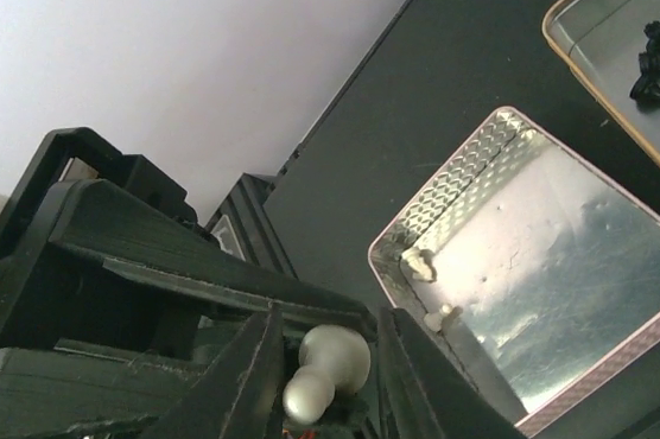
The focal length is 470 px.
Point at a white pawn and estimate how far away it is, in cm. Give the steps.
Position in the image: (334, 356)
Edge pixels: (311, 422), (345, 328)
Apparent size = sqrt((345 - 311)**2 + (422 - 328)**2) = 100 px
Physical size ~ 2.0 cm
Depth = focal length * physical size / apparent size = 470 * 2.0 / 100 = 9.4 cm
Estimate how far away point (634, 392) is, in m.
0.28
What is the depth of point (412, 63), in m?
0.51
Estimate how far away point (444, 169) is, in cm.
37.6
